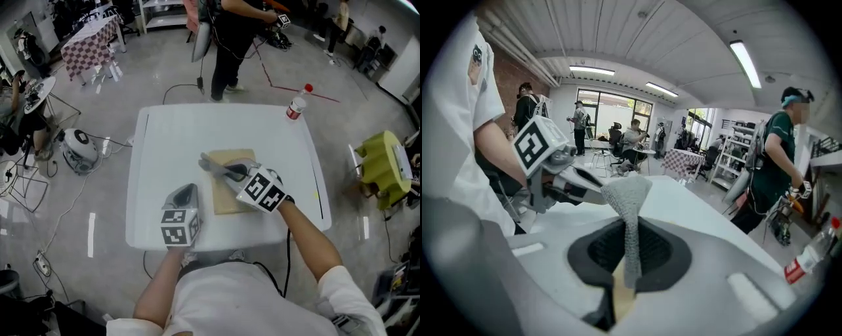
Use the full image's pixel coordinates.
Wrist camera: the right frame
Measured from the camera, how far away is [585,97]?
3.451 metres

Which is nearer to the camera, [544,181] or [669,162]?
[544,181]

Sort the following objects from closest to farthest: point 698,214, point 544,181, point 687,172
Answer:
point 544,181, point 698,214, point 687,172

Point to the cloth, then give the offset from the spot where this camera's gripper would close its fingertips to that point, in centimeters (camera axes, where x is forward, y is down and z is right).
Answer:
(629, 210), offset (-1.0, -0.8, 0.4)

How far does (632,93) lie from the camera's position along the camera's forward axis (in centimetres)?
384.8

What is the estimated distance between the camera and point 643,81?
9.742 ft

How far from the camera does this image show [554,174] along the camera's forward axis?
0.407ft

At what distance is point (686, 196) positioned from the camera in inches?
16.28

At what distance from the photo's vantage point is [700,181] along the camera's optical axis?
9.178ft

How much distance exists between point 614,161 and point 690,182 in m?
2.330

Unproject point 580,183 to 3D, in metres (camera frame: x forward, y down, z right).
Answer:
(0.141, 0.025, -0.080)

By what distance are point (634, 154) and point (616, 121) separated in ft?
9.394

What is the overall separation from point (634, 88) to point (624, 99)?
2.261 feet

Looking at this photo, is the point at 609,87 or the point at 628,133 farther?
the point at 609,87

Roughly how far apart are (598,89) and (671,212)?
480.1 centimetres

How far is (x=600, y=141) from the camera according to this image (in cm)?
396.5

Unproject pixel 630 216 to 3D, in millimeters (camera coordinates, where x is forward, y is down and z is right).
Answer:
(94, 50, -1)

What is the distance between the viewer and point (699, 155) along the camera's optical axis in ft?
7.353
